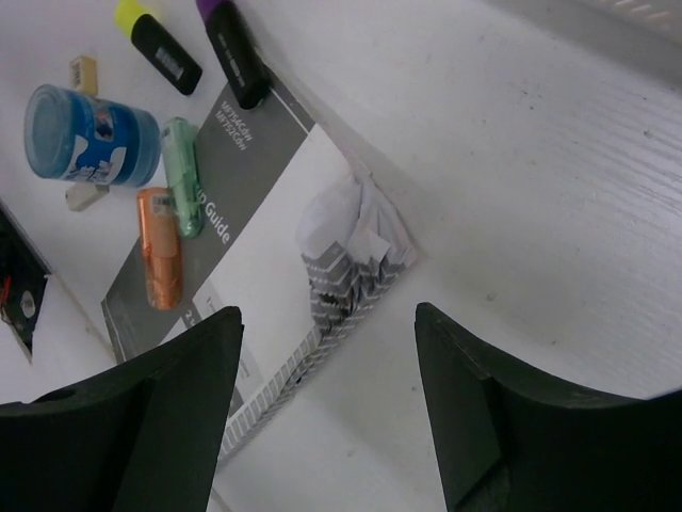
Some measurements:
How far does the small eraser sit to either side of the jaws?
23 centimetres left, more or less.
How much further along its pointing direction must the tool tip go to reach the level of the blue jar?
17 centimetres or so.
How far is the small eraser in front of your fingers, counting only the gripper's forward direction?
Roughly 28 centimetres.
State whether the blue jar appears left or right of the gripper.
Looks like left.
